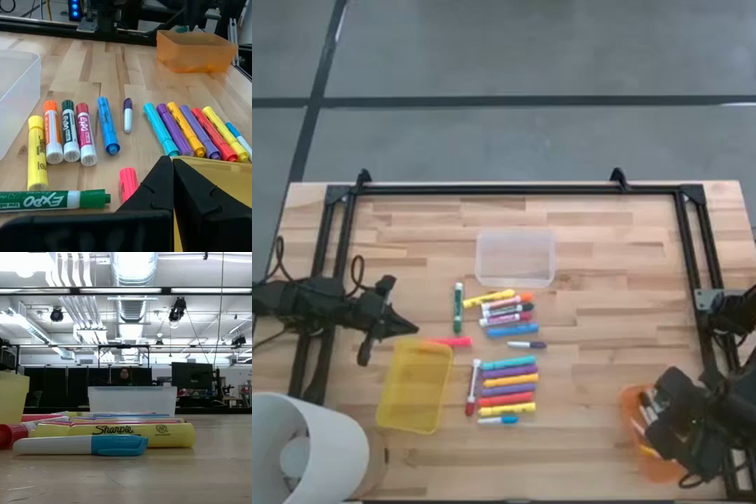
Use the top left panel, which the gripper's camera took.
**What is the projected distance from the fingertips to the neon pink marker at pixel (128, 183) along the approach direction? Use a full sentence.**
In the pointing direction, the distance still to close between the jaws and the neon pink marker at pixel (128, 183) is 0.104 metres.

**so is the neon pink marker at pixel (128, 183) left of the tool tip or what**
yes

